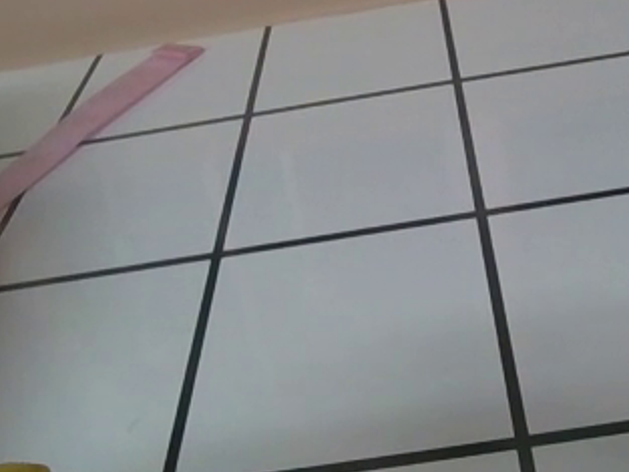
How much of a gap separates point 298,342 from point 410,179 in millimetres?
88

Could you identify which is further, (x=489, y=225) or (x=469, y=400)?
(x=489, y=225)

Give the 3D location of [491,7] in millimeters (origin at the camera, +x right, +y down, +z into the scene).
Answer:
(95, -124, 416)

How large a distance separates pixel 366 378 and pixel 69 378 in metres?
0.10

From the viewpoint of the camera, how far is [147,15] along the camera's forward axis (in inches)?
19.11

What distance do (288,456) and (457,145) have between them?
153 mm

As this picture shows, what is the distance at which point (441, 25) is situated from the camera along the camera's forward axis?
412 millimetres

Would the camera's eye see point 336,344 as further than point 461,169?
No

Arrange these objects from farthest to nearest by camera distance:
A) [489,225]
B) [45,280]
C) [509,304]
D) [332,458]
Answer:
1. [45,280]
2. [489,225]
3. [509,304]
4. [332,458]

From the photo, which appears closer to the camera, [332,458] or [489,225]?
[332,458]

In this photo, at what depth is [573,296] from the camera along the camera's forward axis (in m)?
0.24

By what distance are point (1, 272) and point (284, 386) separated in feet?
0.47

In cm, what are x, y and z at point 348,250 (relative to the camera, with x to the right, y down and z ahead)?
(1.3, 0.5, 28.9)

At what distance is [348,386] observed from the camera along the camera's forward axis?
0.790ft

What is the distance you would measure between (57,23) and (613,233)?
14.36 inches

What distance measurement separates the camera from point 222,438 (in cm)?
23.8

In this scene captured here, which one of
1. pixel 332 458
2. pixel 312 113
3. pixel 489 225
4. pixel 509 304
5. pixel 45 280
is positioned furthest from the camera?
pixel 312 113

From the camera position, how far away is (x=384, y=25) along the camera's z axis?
1.399 ft

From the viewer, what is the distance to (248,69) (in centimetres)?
42.1

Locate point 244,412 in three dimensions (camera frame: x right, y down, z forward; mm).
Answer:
(-20, 53, 244)

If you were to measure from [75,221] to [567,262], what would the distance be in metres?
0.20

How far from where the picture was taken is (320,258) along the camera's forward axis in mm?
289

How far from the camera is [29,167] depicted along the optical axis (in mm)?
389
